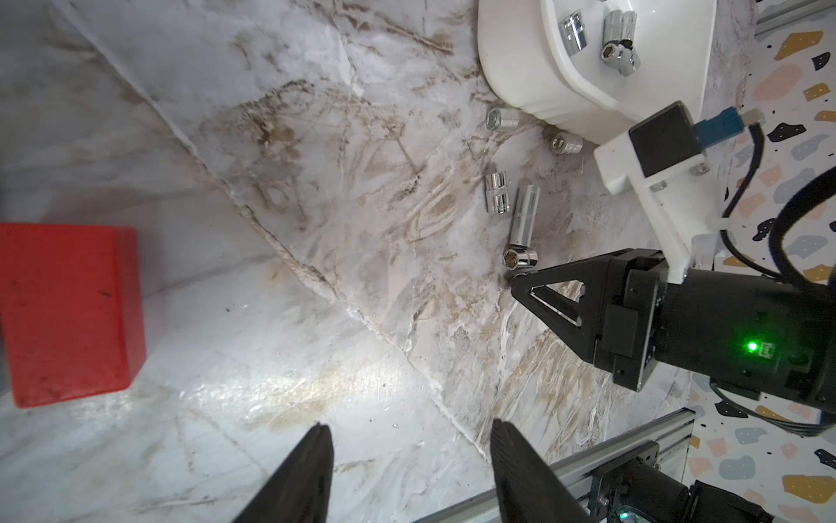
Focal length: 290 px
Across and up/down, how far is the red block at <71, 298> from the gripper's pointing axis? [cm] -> left 11.7 cm / up 3.6 cm
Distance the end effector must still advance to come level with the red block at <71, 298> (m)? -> about 0.023 m
